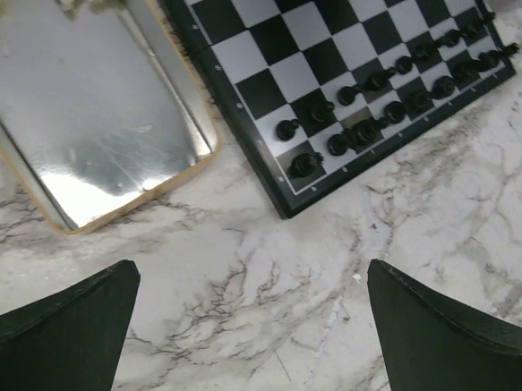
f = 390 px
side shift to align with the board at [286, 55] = 22 mm right.
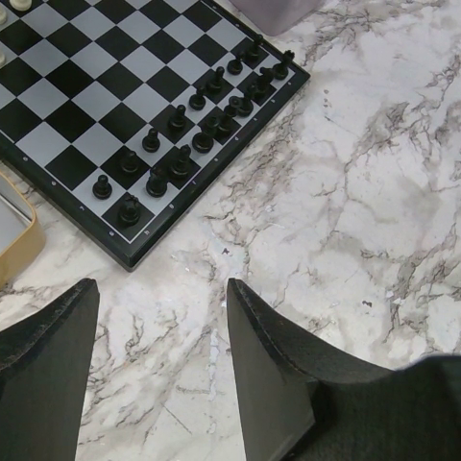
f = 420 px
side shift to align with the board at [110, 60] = 57 mm left.
